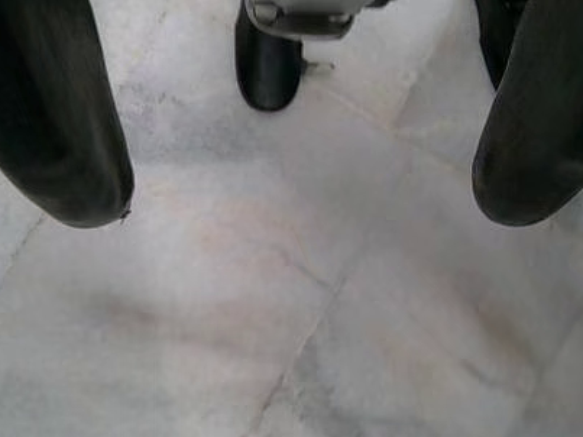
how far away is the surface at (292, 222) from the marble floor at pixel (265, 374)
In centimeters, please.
17.4 cm
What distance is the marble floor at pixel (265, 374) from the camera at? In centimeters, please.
64.2 cm
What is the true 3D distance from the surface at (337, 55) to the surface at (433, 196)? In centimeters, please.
18.8 cm
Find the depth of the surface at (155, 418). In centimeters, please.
63.0 cm
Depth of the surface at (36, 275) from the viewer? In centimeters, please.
61.7 cm
